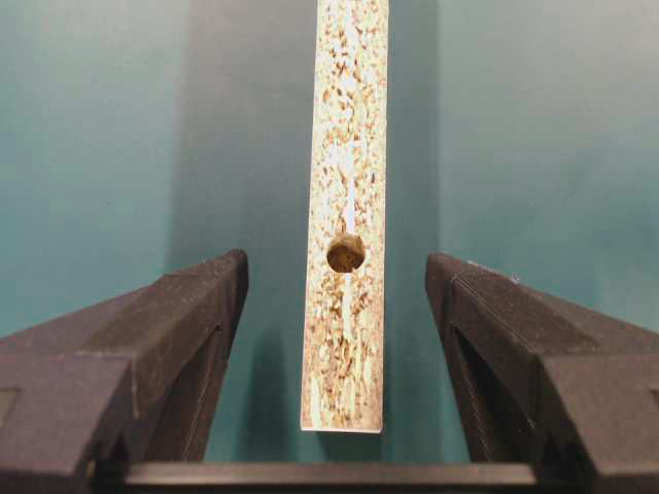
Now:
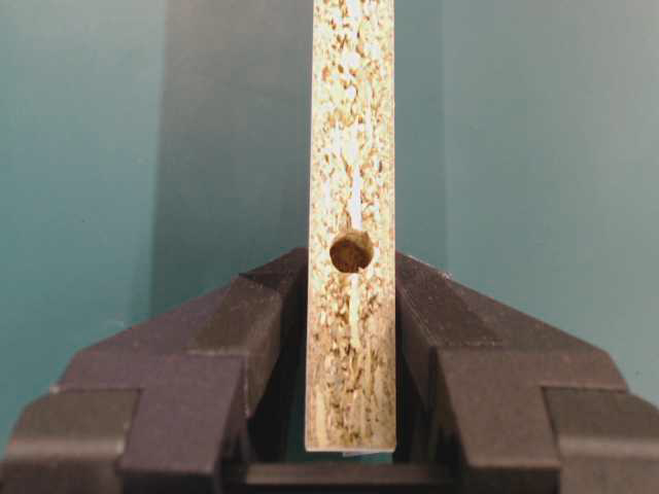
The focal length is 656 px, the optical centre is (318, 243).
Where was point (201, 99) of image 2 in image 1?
[220, 98]
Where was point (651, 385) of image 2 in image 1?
hidden
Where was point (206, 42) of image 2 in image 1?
[226, 44]
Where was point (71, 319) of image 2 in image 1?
hidden
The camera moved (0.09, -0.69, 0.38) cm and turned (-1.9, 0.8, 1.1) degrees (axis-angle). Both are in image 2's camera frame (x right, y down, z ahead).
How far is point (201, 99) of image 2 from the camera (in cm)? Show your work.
Match in image 1: (220, 98)
Lens distortion: small
Corrected for the turn = (220, 98) rotated by (1.9, -0.8, -1.1) degrees = (207, 77)
Disparity in y = 77 - 99 = -22 px
Pixels from centre = 77 - 243 = -166 px
Depth = (focal length * move down - pixels from centre * move ahead) / disparity = (656 * (-0.69) - (-166) * 0.38) / (-22) = (-452.64 - (-63.08)) / (-22) = -389.56 / (-22) = 17.7 cm
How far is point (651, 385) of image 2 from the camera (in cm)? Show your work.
Match in image 1: hidden, so can't triangulate
Depth by eye ~ 15.9 cm
